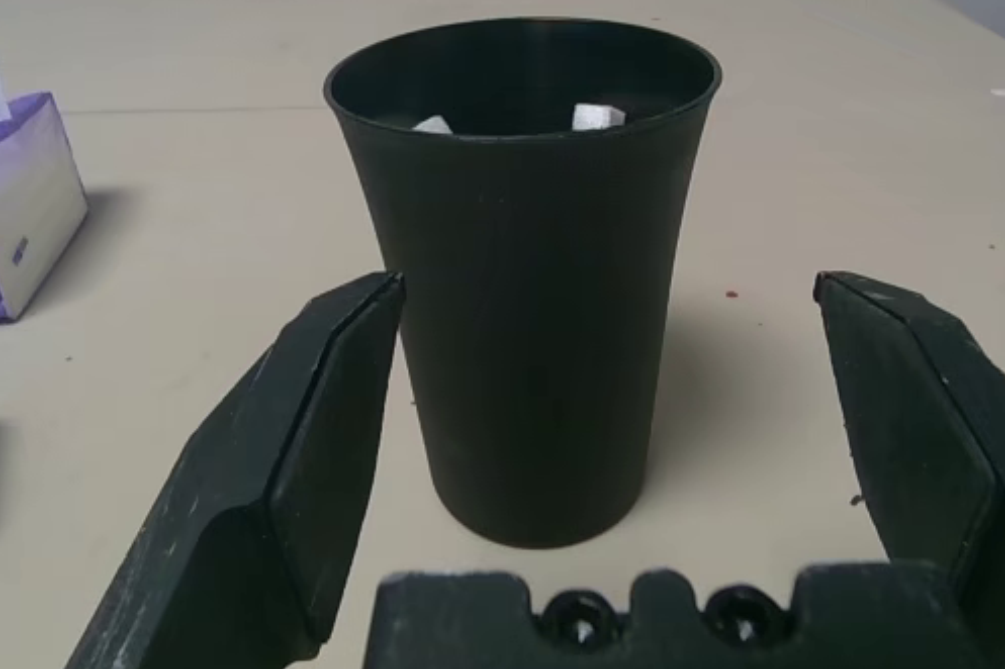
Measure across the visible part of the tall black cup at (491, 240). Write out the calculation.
Physical size ~ 13.3 cm
Endpoints: (443, 498), (534, 20)
Size in the image = sqrt((534 - 443)**2 + (498 - 20)**2) = 487 px
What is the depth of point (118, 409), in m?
0.264
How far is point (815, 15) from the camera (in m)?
0.705
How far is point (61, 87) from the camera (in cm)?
57.4
